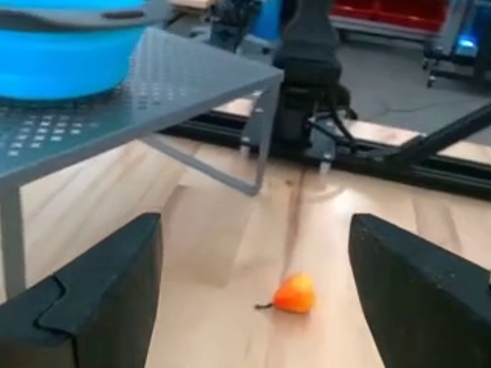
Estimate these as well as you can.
Prompt: What lateral correction lines the TCP up with the small orange pear-shaped fruit @ (293,299)? In m, please.
Response: 0.056 m right

Prompt: Quick one: lateral offset from the jaws to the blue bowl @ (34,23)? In m, please.
Response: 0.122 m left

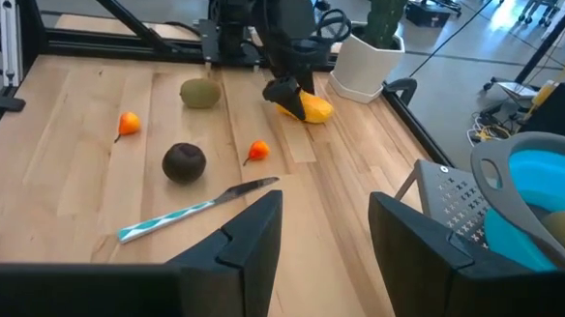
Prompt: What lateral correction lines the TCP up with the slim knife @ (133,232)? In m, please.
Response: 0.212 m left

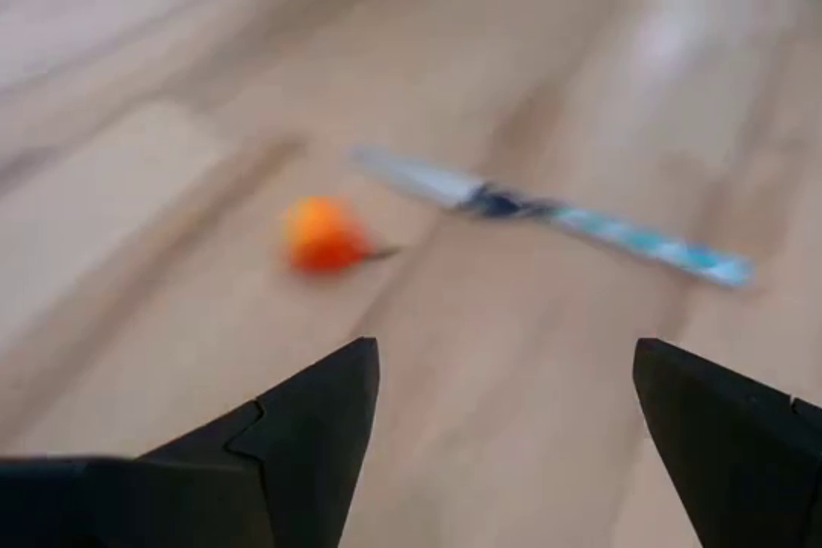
Prompt: What lateral correction lines the TCP up with the small orange pear-shaped fruit @ (328,245)? In m, please.
Response: 0.065 m left

